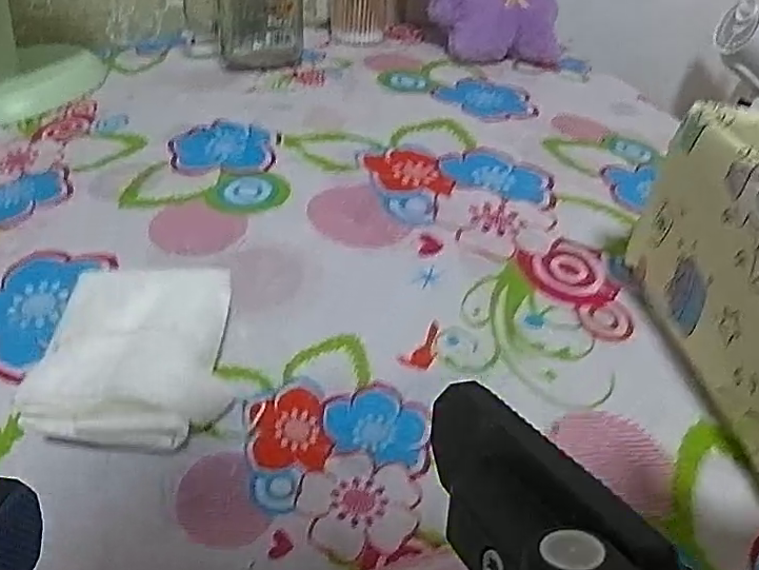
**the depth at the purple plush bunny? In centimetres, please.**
about 53.7 cm

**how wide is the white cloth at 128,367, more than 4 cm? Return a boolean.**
true

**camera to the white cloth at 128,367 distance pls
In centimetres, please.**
about 22.1 cm

